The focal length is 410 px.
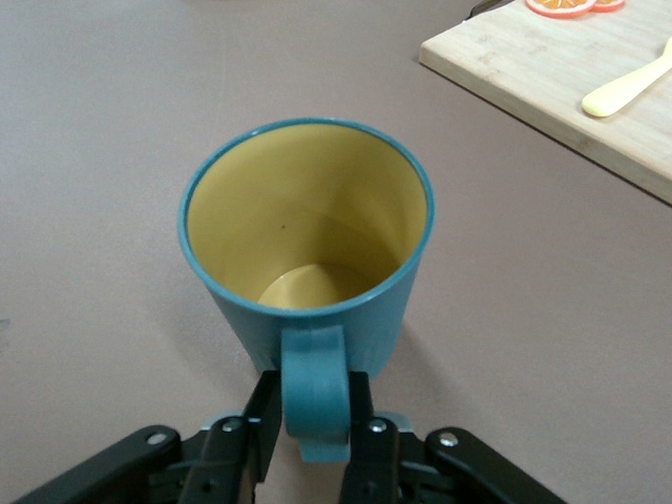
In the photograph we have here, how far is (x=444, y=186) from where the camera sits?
0.867 ft

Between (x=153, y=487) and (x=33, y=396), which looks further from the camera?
(x=33, y=396)

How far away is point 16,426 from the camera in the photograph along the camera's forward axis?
0.184 m

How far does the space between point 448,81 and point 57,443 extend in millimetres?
348

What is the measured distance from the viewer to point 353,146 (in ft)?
0.506

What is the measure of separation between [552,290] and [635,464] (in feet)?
0.280

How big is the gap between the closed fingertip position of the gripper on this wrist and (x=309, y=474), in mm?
30

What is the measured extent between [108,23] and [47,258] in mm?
288

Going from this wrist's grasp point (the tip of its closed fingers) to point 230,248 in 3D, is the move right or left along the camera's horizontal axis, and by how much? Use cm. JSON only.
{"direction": "left", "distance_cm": 3.4}

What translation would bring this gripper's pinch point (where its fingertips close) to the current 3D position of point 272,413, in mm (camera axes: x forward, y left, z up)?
(-22, 13, 7)

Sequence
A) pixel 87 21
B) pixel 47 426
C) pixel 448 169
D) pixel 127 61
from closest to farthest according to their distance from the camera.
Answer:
pixel 47 426 < pixel 448 169 < pixel 127 61 < pixel 87 21

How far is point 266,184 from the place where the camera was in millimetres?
164

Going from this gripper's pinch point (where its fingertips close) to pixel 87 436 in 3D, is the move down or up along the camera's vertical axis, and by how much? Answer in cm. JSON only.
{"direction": "down", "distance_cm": 1.9}

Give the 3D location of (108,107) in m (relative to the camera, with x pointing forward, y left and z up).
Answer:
(0.321, 0.183, 0.118)

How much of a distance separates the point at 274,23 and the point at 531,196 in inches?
11.68

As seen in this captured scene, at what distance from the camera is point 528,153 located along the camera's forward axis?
0.280 m

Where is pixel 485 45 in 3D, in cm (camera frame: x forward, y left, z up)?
(33.5, -12.1, 17.5)

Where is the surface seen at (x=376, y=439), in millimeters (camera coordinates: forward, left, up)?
(112, -10, -50)

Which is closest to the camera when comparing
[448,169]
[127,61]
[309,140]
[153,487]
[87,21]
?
[153,487]

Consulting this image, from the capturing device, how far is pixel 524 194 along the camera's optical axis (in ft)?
0.848

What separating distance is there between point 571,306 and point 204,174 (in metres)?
0.193

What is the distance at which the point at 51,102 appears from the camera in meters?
0.326

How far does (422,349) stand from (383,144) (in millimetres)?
106

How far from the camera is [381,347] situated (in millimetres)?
160

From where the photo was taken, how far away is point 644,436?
0.177 meters

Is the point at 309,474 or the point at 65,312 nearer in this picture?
the point at 309,474

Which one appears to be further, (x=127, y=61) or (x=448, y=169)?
(x=127, y=61)
